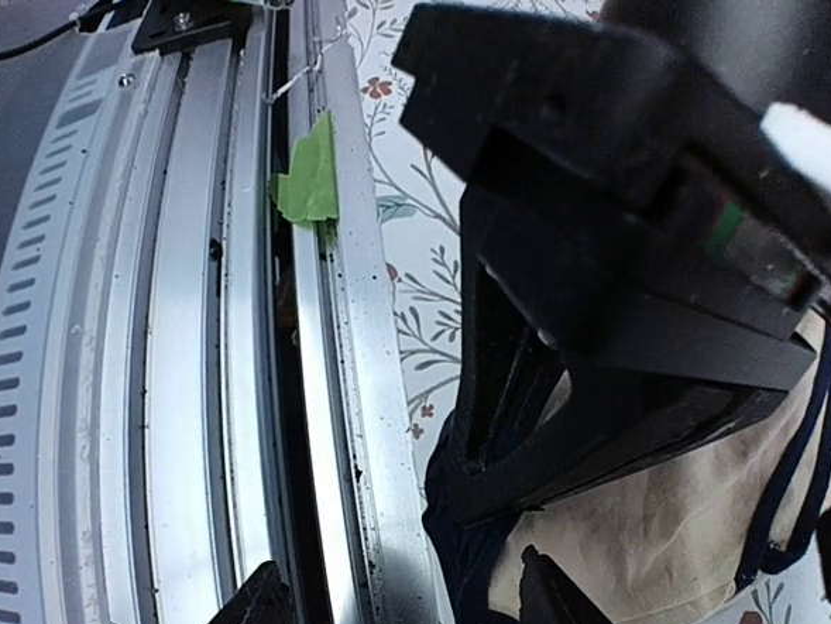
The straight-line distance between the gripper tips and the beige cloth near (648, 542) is 7.3 centimetres.
